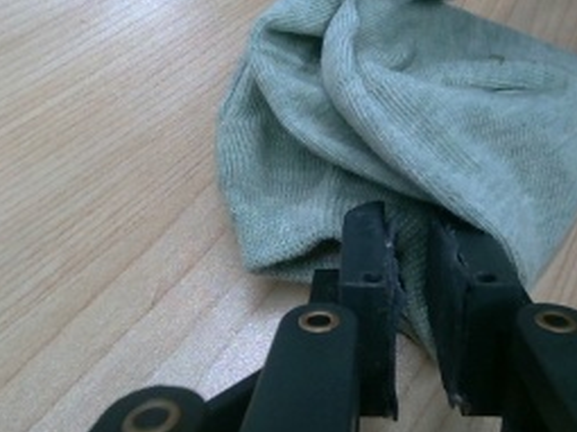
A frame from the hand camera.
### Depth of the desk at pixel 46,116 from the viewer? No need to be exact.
141 mm

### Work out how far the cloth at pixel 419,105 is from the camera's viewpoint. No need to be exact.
86 mm

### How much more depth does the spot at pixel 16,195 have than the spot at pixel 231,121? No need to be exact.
28 mm

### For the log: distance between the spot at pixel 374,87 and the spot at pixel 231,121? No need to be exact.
31 mm

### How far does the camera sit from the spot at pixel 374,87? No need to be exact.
87 mm

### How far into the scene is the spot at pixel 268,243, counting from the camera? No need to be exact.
91 mm

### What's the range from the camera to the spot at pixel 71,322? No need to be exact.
113 mm

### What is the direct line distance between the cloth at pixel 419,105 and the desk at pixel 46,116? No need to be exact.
104 mm

